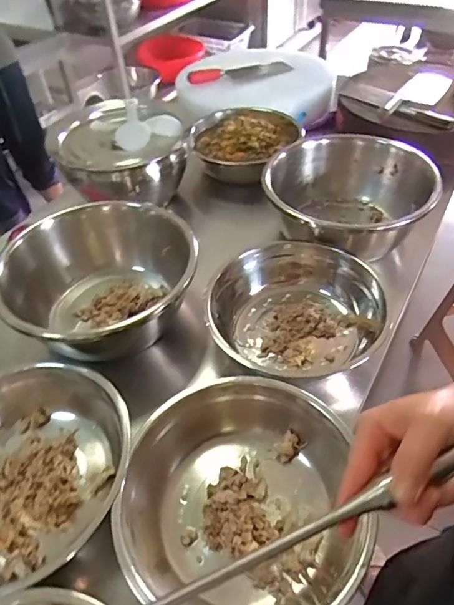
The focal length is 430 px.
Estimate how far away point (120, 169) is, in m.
0.837
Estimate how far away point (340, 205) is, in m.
0.747
